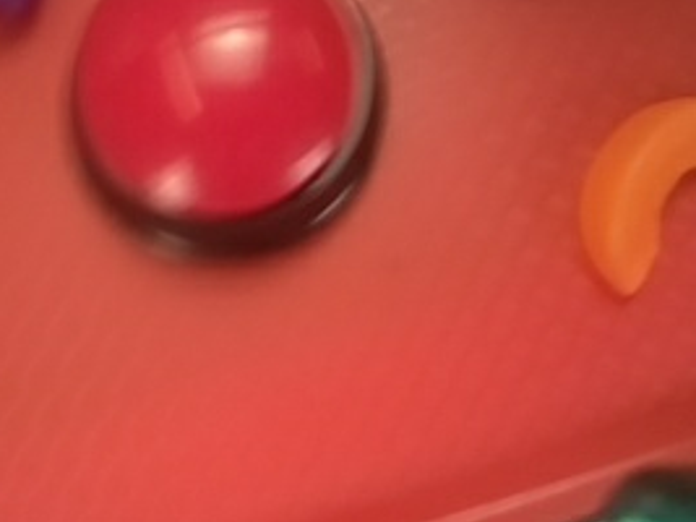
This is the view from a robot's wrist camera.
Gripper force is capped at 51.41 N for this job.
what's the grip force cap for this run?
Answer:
The grip force cap is 51.41 N.
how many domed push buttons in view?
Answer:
Just one
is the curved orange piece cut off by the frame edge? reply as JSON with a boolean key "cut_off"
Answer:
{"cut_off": true}
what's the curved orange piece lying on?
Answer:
It's lying on a reddish surface.
How far back from the lens is the spot near column 269, row 468, in mm? Answer in JSON.
Answer:
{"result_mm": 250}
Check whether the distance from the camera to the spot at pixel column 188, row 499 is below 300 mm. Answer in JSON.
Answer:
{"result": true}
How far into the scene is the spot at pixel column 361, row 90, counting from the camera, in mm? Answer in JSON.
Answer:
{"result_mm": 243}
